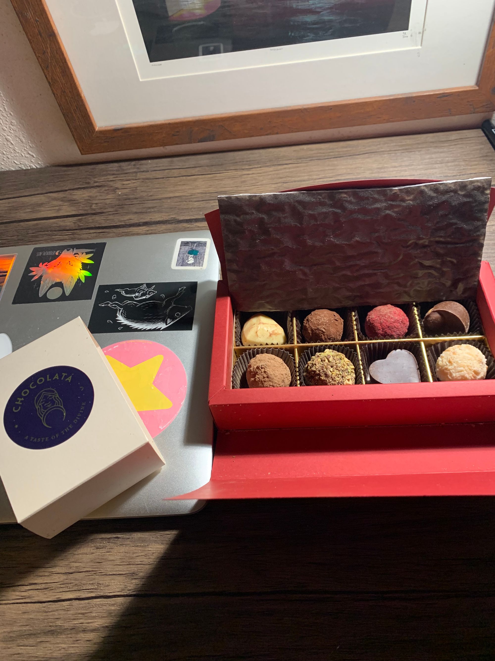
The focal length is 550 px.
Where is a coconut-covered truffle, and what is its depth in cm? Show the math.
Position in the image: (460, 363)
Opposite edges: (435, 365), (486, 361)
Span in the image = √((486 - 435)² + (365 - 361)²) = 51 px
True span ≈ 2.9 cm
Distance = focal length · true span / span in the image = 550 · 2.9 / 51 = 31.3 cm
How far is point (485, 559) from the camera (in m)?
0.285
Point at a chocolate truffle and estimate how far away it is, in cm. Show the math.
Position in the image: (396, 368)
Opposite edges: (369, 371), (417, 366)
Span in the image = √((417 - 369)² + (371 - 366)²) = 48 px
True span ≈ 2.9 cm
Distance = focal length · true span / span in the image = 550 · 2.9 / 48 = 33.2 cm
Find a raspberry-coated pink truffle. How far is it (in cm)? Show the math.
Position in the image: (386, 322)
Opposite edges: (364, 324), (408, 321)
Span in the image = √((408 - 364)² + (324 - 321)²) = 44 px
True span ≈ 2.8 cm
Distance = focal length · true span / span in the image = 550 · 2.8 / 44 = 35.0 cm
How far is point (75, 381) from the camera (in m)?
0.304
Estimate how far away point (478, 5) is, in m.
0.420
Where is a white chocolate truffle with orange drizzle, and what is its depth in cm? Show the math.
Position in the image: (262, 332)
Opposite edges: (242, 330), (284, 334)
Span in the image = √((284 - 242)² + (334 - 330)²) = 42 px
True span ≈ 2.7 cm
Distance = focal length · true span / span in the image = 550 · 2.7 / 42 = 35.4 cm
